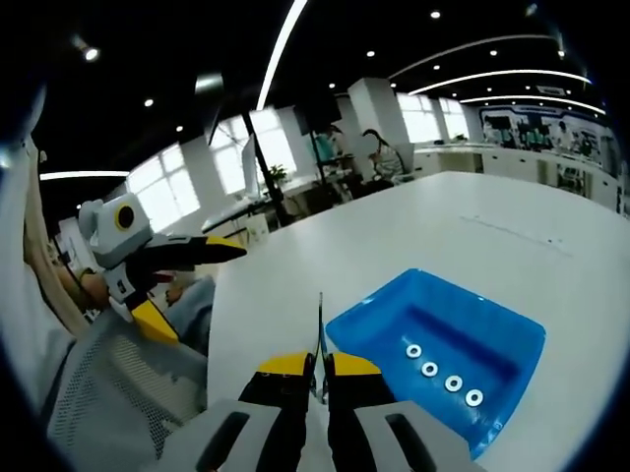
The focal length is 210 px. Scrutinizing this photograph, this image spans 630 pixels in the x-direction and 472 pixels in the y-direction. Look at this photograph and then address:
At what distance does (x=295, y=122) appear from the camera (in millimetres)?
3810

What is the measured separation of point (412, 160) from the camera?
1.88 metres

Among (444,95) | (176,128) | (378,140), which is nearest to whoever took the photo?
(378,140)

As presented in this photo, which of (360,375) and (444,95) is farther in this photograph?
(444,95)

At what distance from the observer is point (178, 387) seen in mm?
176

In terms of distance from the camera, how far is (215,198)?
3741mm

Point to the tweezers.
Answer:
(320, 329)

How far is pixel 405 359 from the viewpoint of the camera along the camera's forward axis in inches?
6.65

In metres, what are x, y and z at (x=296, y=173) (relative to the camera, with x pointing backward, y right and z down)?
(-4.154, -0.445, -1.656)

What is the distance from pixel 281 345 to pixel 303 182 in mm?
2142

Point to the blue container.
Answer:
[492, 339]

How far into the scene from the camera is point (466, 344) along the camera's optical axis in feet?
0.49

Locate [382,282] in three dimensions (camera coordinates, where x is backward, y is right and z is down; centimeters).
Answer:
(-29.4, 9.5, 4.6)

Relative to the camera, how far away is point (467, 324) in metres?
0.15

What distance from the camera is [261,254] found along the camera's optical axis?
1.800 feet

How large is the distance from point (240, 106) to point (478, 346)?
1.03 m

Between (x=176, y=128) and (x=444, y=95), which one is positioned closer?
(x=176, y=128)

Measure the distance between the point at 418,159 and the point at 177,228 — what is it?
15.349ft

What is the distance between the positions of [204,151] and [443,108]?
21.395 feet
